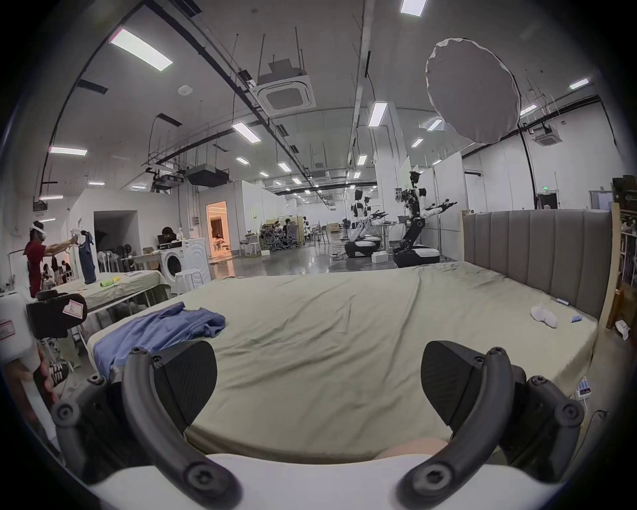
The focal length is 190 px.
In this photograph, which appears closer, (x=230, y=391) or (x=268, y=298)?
(x=230, y=391)

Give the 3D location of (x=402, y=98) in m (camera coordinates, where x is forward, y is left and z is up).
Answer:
(4.701, -2.979, 5.556)

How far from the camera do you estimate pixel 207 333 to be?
51.6cm

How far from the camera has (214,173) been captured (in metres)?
5.99

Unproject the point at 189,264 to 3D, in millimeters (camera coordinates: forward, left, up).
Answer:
(2432, 1952, -136)

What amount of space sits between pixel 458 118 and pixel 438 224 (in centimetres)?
263.7

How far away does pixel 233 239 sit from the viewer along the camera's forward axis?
7.29 meters

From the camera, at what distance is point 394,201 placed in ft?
19.26

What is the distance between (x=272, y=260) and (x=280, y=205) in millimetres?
3677

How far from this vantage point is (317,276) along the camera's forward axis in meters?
1.22

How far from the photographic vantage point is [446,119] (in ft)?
3.45

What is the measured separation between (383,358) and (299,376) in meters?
0.20

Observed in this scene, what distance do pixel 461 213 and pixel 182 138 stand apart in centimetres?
885.0

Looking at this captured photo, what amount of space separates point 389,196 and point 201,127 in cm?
723.7

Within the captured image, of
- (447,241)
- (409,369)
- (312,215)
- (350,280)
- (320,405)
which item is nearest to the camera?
(320,405)

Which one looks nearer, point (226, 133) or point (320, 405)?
point (320, 405)

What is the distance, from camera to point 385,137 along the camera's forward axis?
219.77 inches

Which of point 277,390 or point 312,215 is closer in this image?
point 277,390

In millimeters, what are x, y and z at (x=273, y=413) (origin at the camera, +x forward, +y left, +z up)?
(255, 82, -284)

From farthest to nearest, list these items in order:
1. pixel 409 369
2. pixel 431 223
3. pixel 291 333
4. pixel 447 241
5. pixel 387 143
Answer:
pixel 387 143
pixel 431 223
pixel 447 241
pixel 291 333
pixel 409 369

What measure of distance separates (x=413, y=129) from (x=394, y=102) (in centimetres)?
194.1

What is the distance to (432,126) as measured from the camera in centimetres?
600.9

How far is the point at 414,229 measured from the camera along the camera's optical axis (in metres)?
2.57
